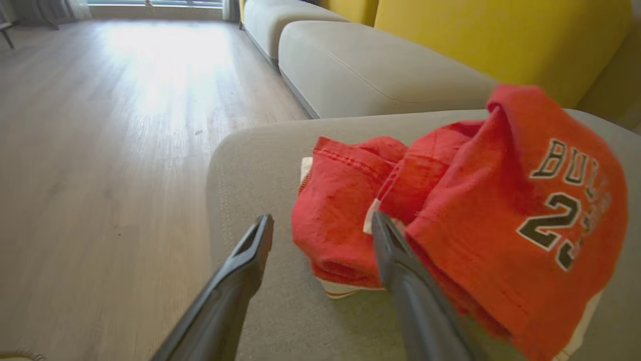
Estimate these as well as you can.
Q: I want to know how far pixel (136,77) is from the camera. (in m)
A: 1.43
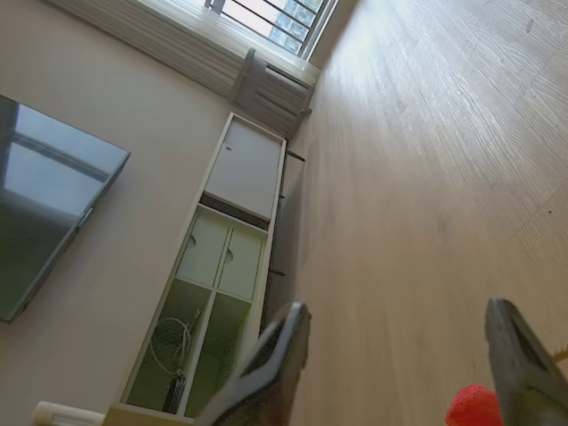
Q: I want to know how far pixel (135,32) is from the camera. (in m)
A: 3.83
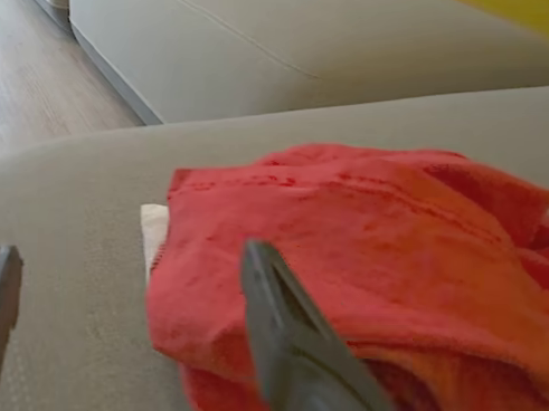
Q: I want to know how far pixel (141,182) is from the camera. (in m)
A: 0.39
